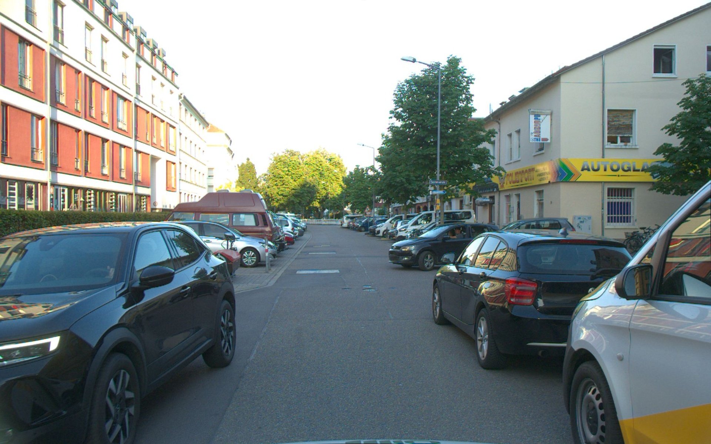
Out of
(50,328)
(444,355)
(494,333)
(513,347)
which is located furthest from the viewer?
(444,355)

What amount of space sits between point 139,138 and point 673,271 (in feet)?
167

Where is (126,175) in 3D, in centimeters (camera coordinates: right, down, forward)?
(-1815, -318, 4627)

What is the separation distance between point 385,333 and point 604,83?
2381 centimetres

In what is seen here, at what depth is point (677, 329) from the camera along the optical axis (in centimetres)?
289

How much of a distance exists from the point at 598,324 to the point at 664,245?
77 centimetres

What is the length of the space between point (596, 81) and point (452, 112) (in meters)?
6.71

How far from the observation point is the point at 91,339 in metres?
3.63

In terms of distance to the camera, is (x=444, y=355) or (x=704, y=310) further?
(x=444, y=355)

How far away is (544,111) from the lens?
28819 millimetres

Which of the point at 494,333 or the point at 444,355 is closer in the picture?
the point at 494,333

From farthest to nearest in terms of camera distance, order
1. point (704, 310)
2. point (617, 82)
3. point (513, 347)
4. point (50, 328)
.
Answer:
point (617, 82)
point (513, 347)
point (50, 328)
point (704, 310)

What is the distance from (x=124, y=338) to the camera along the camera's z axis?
399 centimetres

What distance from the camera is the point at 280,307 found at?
10.5m

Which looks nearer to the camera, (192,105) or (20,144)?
(20,144)

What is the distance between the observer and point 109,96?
4265cm

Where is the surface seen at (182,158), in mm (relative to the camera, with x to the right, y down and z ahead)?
(-19353, -6145, 64820)

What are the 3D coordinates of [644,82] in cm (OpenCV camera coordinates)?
(1331, -608, 2811)

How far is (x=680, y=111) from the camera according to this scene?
92.6 feet

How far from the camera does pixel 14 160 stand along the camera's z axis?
29726 millimetres

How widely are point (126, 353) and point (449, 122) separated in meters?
26.9

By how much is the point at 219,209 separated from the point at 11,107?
1479 centimetres

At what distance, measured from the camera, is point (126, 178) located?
152ft
